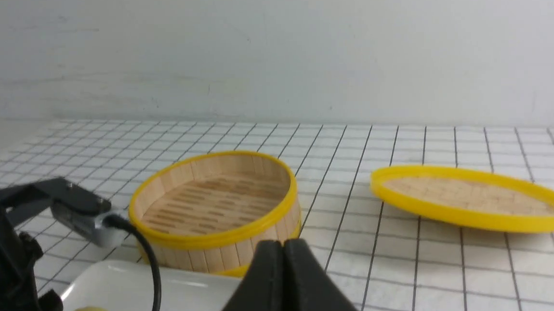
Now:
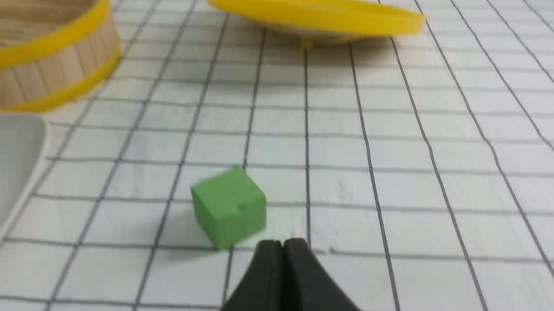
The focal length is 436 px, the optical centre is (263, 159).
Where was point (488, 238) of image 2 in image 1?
out of view
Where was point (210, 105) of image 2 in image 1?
[377, 280]
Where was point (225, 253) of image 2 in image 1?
out of view
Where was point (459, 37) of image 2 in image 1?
out of view
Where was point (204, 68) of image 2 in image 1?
[370, 241]
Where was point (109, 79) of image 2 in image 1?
hidden
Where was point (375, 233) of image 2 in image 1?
out of view
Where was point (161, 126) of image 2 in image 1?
hidden
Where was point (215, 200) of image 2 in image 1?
out of view
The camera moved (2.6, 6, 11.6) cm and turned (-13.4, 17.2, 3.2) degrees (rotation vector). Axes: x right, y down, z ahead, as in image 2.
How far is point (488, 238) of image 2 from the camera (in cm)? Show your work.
Same point in image 1: out of view, so can't triangulate
Depth ≈ 28.0 cm
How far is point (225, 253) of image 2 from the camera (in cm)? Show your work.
Same point in image 1: out of view, so can't triangulate
Depth ≈ 27.1 cm
